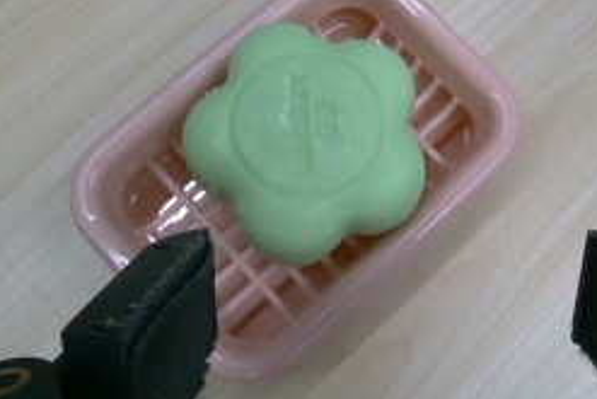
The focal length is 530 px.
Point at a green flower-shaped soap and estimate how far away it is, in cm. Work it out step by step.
Position in the image: (303, 151)
Edge pixels: (236, 49), (392, 225)
Size in pixels = √((392 - 236)² + (225 - 49)²) = 235 px
Physical size ≈ 6.3 cm
Depth = focal length · physical size / size in pixels = 530 · 6.3 / 235 = 14.2 cm
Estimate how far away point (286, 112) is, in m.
0.134
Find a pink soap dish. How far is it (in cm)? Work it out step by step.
Position in the image: (141, 201)
Edge pixels: (197, 59), (394, 264)
Size in pixels = √((394 - 197)² + (264 - 59)²) = 284 px
Physical size ≈ 8.6 cm
Depth = focal length · physical size / size in pixels = 530 · 8.6 / 284 = 16.0 cm
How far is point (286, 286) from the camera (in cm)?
16.4
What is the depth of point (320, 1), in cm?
16.9
